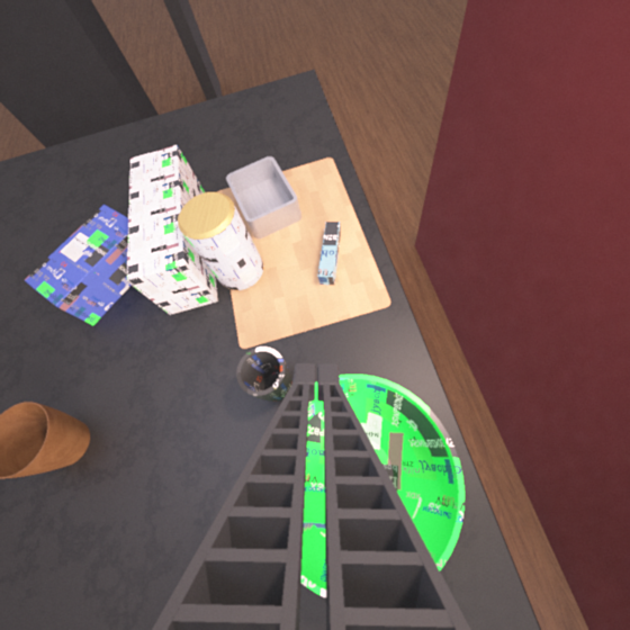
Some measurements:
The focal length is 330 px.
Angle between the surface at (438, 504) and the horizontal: 64°
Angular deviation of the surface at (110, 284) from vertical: 0°
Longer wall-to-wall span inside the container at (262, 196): 10 cm
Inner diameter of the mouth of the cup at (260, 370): 4 cm
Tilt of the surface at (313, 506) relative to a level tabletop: 44°
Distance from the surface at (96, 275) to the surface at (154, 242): 11 cm
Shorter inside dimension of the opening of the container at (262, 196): 7 cm
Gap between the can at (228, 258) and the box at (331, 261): 8 cm
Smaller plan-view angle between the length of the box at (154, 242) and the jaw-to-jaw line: 76°
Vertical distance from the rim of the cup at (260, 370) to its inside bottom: 7 cm
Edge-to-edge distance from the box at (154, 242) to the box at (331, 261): 14 cm
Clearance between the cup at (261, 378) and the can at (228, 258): 12 cm
